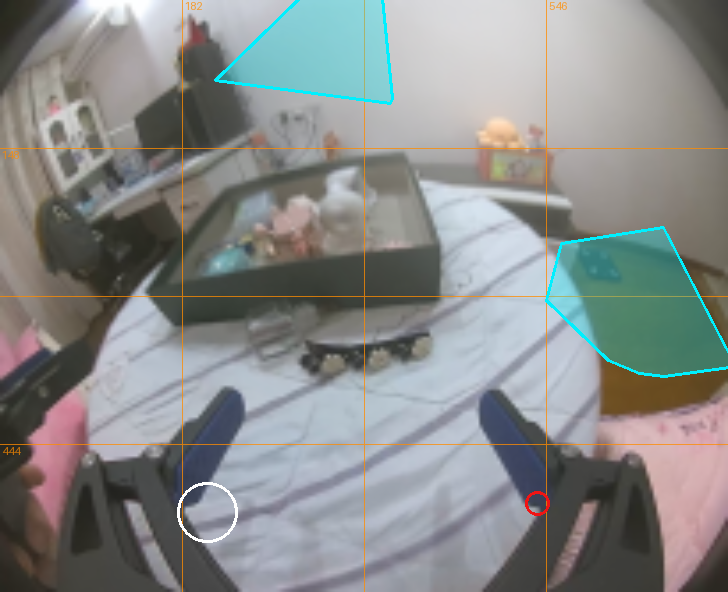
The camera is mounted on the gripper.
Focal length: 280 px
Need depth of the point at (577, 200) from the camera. approximately 109.4 cm
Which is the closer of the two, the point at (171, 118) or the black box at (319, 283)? the black box at (319, 283)
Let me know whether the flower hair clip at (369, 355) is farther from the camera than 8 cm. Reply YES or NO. YES
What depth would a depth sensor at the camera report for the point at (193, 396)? approximately 19.3 cm
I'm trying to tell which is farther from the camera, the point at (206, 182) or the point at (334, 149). the point at (334, 149)
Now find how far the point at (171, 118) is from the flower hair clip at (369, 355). approximately 172.6 cm
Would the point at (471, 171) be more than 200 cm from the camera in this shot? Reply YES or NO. NO
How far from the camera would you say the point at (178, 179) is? approximately 91.6 cm
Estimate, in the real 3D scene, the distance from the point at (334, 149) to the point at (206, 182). approximately 60.7 cm
